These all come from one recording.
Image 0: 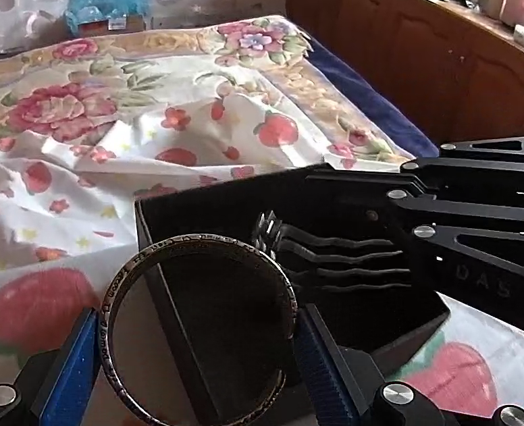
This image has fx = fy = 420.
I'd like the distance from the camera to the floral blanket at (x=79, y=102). 91.3cm
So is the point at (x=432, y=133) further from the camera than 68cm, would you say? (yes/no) yes
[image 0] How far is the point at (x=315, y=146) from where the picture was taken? 73.5cm
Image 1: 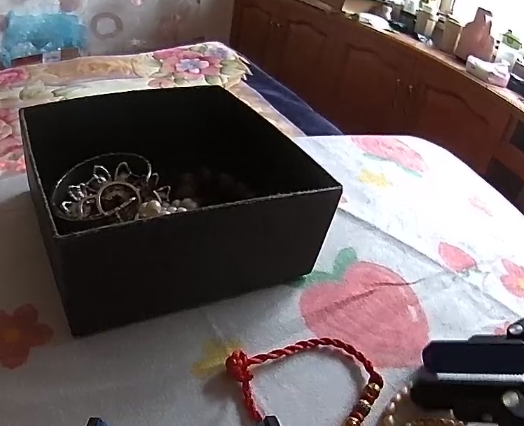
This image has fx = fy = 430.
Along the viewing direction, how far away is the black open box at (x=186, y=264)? 17.2cm
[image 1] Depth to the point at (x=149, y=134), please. 25.9cm
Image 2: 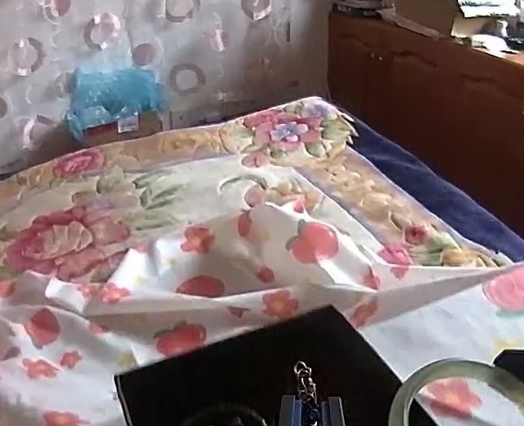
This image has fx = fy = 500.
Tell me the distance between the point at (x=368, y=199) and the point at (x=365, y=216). 7.5cm
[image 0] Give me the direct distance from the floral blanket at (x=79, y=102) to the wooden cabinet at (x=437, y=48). 124.8cm
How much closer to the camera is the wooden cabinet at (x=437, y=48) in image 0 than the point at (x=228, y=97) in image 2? 72.7cm
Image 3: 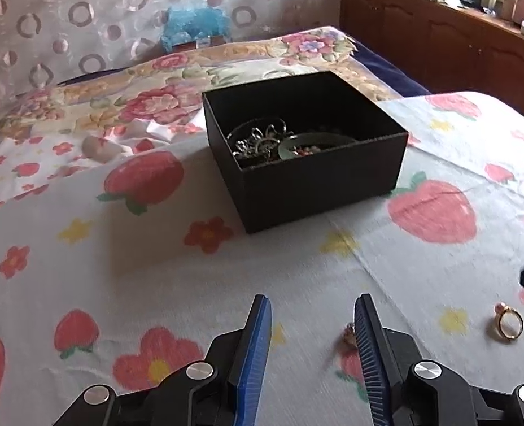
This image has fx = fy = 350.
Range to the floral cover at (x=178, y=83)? 112.2cm
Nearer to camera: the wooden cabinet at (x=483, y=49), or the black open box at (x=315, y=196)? the black open box
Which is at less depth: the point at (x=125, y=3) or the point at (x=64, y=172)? the point at (x=64, y=172)
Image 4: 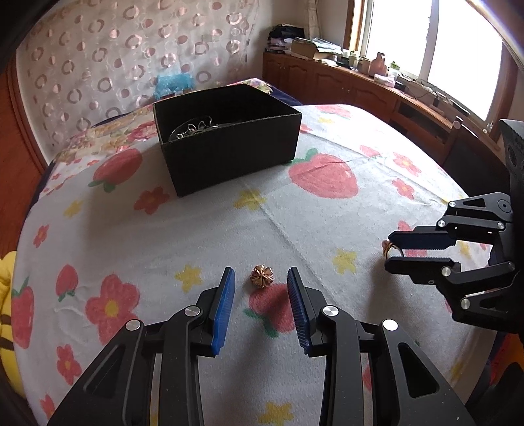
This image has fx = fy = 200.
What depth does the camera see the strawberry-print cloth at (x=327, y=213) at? 16.8cm
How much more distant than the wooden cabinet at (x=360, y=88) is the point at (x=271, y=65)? 58.4cm
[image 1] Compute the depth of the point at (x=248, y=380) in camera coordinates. 16.4cm
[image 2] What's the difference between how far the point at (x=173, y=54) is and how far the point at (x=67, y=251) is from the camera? 101.6cm
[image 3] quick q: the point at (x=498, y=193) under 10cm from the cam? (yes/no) no
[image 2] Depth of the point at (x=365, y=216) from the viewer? 100.6cm
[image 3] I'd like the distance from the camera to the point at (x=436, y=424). 5.5cm
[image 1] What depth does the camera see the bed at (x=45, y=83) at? 107.8cm
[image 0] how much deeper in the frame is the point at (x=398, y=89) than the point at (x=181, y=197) 138.6cm
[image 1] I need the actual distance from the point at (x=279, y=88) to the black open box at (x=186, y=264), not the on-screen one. 117.9cm
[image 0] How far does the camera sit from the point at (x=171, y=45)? 116.7cm
